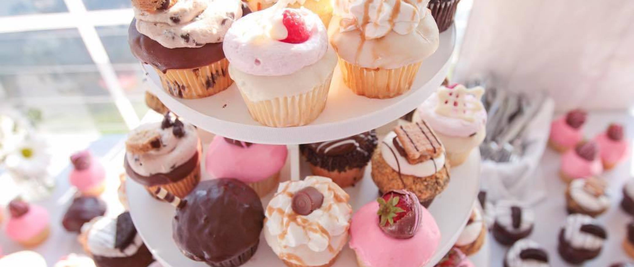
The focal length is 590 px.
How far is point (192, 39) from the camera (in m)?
0.430
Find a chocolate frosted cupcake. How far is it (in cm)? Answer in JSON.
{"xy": [164, 156], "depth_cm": 53.4}
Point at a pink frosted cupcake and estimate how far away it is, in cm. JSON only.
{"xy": [246, 163], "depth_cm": 53.4}
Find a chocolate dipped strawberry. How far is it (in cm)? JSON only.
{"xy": [399, 214], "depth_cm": 45.4}
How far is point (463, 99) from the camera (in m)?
0.565
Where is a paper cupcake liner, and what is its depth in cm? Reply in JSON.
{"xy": [290, 107], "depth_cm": 43.1}
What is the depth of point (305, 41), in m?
0.415
